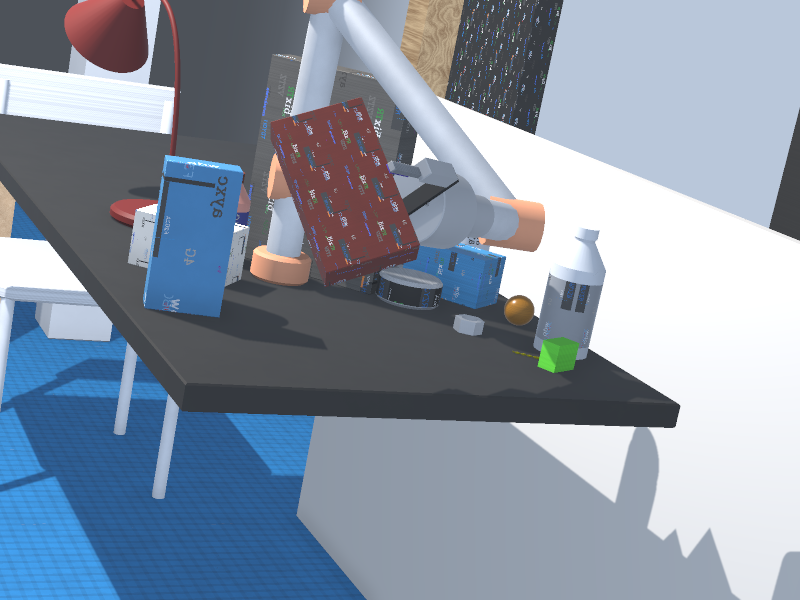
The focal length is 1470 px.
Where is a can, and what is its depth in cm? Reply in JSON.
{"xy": [409, 288], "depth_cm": 188.1}
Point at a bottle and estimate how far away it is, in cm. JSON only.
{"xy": [573, 292], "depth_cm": 177.7}
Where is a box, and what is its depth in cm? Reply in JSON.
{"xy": [463, 273], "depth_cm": 195.9}
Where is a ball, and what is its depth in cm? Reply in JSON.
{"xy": [519, 310], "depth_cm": 189.3}
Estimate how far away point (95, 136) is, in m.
2.71
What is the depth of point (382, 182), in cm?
145.1
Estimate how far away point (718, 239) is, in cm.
203.3
